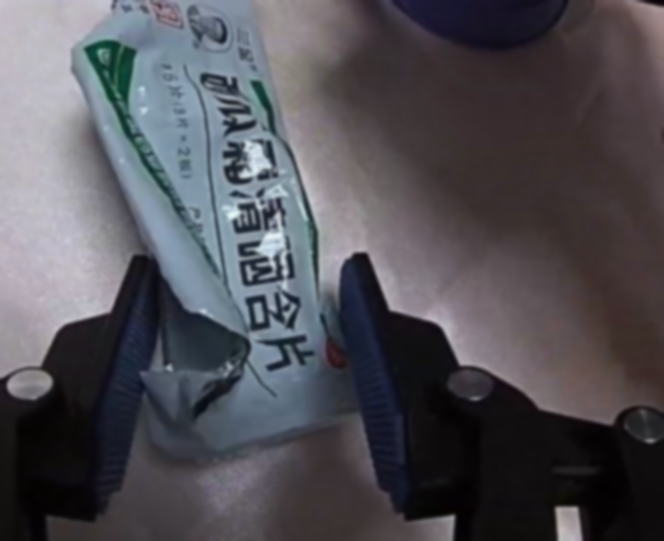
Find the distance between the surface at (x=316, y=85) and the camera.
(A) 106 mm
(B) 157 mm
B
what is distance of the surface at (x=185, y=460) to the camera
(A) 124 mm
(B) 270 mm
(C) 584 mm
A
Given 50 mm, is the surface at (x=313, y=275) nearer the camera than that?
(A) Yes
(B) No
B
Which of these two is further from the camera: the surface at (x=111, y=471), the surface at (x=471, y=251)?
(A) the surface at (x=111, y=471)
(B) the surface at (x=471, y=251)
B
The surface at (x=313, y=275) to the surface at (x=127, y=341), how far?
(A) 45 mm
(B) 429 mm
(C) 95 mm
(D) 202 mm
A
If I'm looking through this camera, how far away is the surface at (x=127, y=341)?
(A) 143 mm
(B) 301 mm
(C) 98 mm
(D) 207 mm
C
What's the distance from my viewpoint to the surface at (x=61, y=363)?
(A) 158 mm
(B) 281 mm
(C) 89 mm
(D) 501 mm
C
